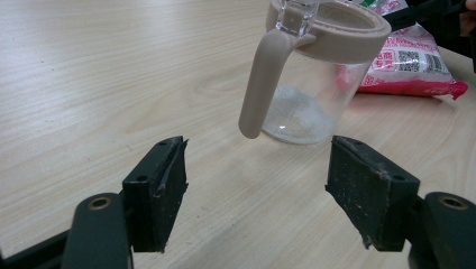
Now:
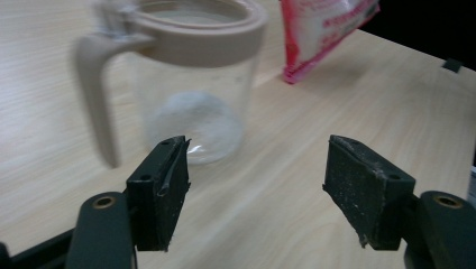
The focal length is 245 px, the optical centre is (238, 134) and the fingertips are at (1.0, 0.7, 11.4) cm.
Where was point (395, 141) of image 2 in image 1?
[466, 145]
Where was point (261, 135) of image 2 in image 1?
[347, 125]
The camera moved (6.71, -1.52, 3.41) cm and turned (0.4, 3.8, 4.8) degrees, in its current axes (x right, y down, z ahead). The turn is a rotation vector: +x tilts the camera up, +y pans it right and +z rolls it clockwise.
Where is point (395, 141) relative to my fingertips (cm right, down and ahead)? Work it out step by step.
Same point in image 1: (466, 145)
Lens distortion: small
Without the rotation = (466, 145) rotated by (-0.4, -3.8, -4.8) degrees = (438, 129)
Disparity in x = 438 − 395 = 43 px
Pixels from centre = 438 − 238 = 200 px
Depth = (focal length × move right − pixels from centre × move ahead) ÷ disparity = (245 × 6.71 − 200 × 3.41) ÷ 43 = (1643.95 − 682) ÷ 43 = 961.95 ÷ 43 = 22.4 cm
Right of the camera ≈ 14.6 cm
Down from the camera ≈ 0.7 cm
From the fingertips = (right, down, depth) − fingertips = (14.6, 0.7, 22.4) − (1.0, 0.7, 11.4) = (13.6, 0.0, 11.0) cm
Would the fingertips close on that exact spot? no
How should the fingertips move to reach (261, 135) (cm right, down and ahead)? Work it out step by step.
Same point in image 1: (347, 125)
Lens distortion: small
Without the rotation = (347, 125) rotated by (-0.4, -3.8, -4.8) degrees = (327, 119)
Disparity in x = 327 − 261 = 66 px
Pixels from centre = 327 − 238 = 89 px
Depth = (focal length × move right − pixels from centre × move ahead) ÷ disparity = (245 × 6.71 − 89 × 3.41) ÷ 66 = (1643.95 − 303.49) ÷ 66 = 1340.46 ÷ 66 = 20.3 cm
Right of the camera = (x − centre x) × depth ÷ focal length = (261 − 238) × 20.3 ÷ 245 = 1.9 cm
Down from the camera = (y − centre y) × depth ÷ focal length = (135 − 134) × 20.3 ÷ 245 = 0.1 cm
From the fingertips = (right, down, depth) − fingertips = (1.9, 0.1, 20.3) − (1.0, 0.7, 11.4) = (0.9, -0.6, 8.9) cm
Would the fingertips close on that exact spot? no
